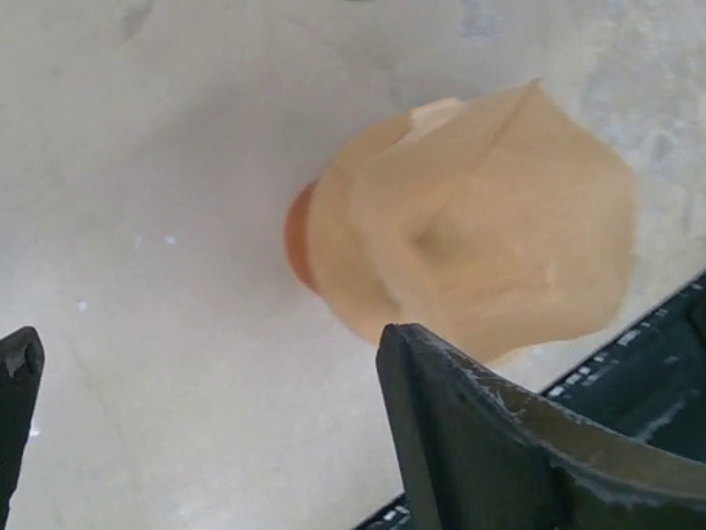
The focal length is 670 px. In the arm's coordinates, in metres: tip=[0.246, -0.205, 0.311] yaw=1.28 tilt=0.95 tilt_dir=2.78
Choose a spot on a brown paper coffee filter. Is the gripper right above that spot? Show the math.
Brown paper coffee filter: at (473, 204)
Where the gripper would land: (197, 314)
Error right in the picture ≈ 0.123 m
Error up in the picture ≈ 0.055 m
Picture right, in the arm's axes = (cos(yaw), sin(yaw)) = (cos(1.28), sin(1.28)) = (0.287, 0.958)
Picture up, in the arm's axes = (-sin(yaw), cos(yaw)) = (-0.958, 0.287)
Move = error right × picture right + error up × picture up = 0.123 × (0.287, 0.958) + 0.055 × (-0.958, 0.287) = (-0.017, 0.134) m
Target = tip + move = (0.246, -0.205) + (-0.017, 0.134) = (0.229, -0.071) m
Length of the move = √((-0.017)² + 0.134²) = 0.135 m
Lined up (within 0.02 m)? 0.135 ≥ 0.02, so no
